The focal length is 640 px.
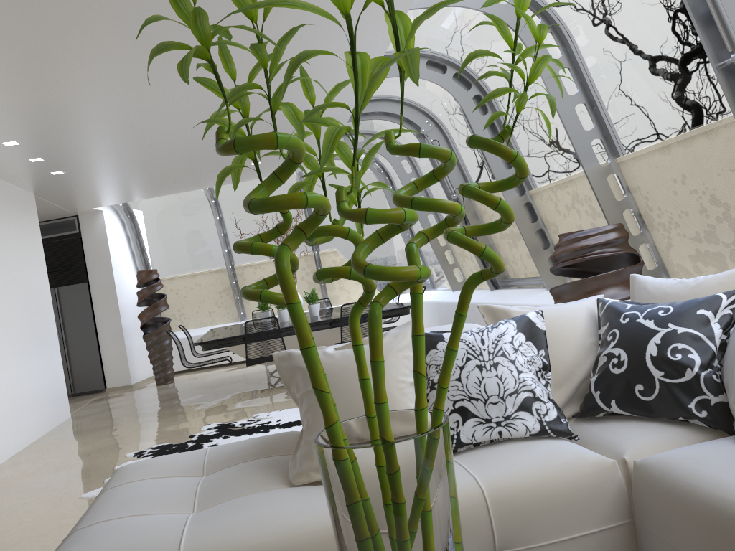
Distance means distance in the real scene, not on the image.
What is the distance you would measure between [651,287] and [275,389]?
5595mm

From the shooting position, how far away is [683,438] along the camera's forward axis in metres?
2.11

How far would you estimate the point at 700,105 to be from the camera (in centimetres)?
393

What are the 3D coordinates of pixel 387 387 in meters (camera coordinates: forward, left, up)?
(2.30, -0.07, -0.41)

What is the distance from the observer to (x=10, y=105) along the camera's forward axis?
487 cm

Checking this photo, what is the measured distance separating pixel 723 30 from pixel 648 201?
66.3 inches

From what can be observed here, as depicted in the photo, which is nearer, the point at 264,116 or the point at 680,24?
the point at 680,24

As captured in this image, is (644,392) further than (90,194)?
No

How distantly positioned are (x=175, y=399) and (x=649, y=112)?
6.44 metres

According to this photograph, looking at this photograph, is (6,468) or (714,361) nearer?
(714,361)

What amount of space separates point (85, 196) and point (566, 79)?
22.2 ft

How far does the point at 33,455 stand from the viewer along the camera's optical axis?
19.9 ft

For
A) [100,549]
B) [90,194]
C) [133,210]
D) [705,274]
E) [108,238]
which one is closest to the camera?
[100,549]

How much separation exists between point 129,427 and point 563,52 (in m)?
5.48

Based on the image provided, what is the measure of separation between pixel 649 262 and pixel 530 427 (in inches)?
130

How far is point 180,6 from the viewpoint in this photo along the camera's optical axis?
0.84 m

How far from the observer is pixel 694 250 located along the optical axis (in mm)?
4494

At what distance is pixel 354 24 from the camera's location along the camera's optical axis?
14.5 feet

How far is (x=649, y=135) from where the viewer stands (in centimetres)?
447

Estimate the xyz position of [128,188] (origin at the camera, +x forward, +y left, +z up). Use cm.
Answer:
(882, 331, 121)

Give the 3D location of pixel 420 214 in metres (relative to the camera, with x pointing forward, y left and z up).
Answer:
(9.38, -0.79, 0.89)

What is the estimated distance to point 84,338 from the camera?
10287mm

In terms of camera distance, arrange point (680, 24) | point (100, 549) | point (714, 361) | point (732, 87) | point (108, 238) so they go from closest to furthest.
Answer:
point (100, 549), point (714, 361), point (732, 87), point (680, 24), point (108, 238)
